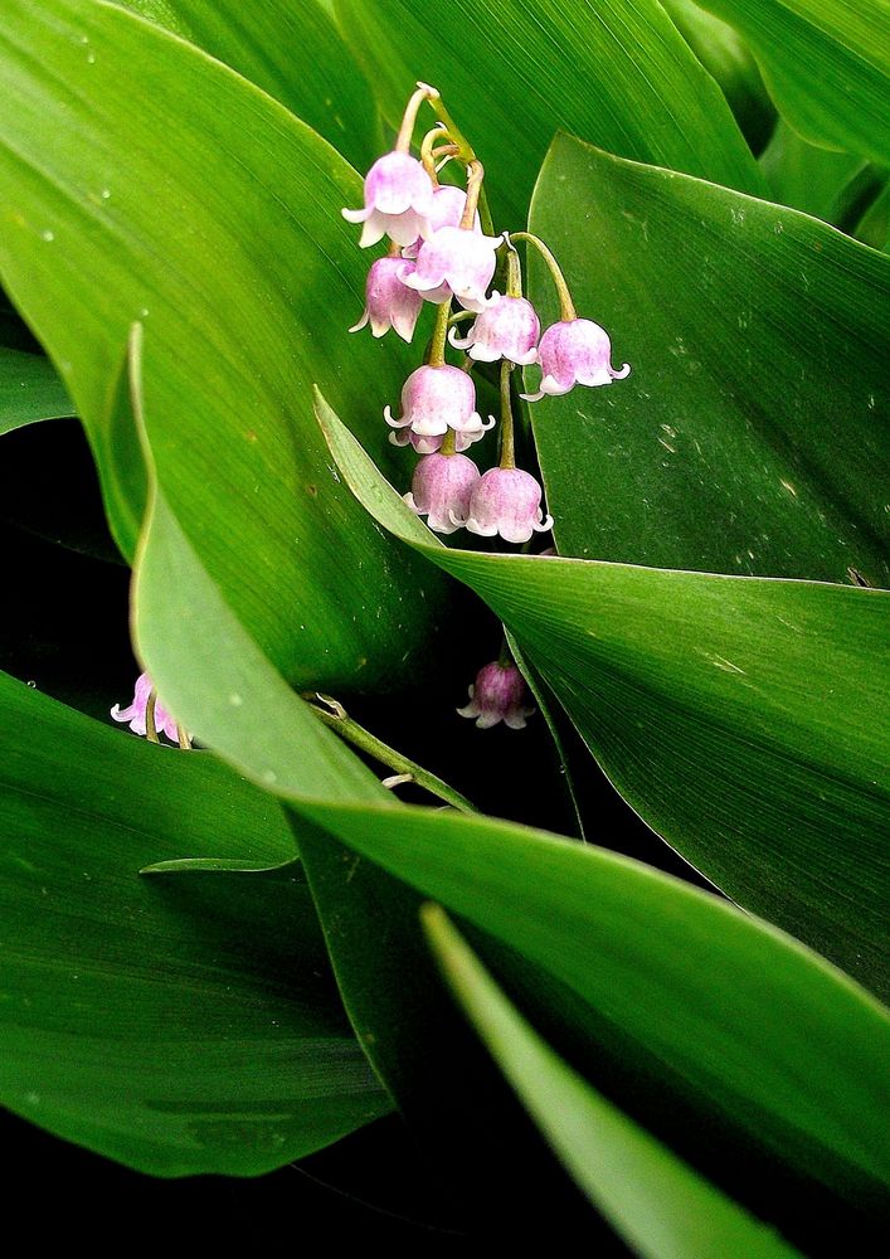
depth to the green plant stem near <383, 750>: 14.7 cm.
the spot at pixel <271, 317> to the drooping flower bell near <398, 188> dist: 1.6 cm.
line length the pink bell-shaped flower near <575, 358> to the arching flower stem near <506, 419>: 1.2 cm.
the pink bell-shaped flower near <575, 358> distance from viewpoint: 14.9 cm.
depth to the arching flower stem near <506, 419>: 15.8 cm.
